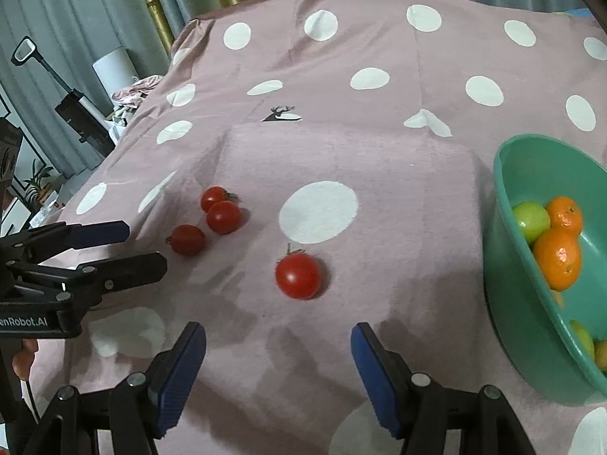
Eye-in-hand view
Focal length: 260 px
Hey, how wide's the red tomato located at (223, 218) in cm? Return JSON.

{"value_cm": 3.0}

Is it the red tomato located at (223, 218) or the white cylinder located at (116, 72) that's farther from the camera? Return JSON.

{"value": "white cylinder"}

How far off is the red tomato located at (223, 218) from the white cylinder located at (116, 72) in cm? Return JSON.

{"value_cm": 111.7}

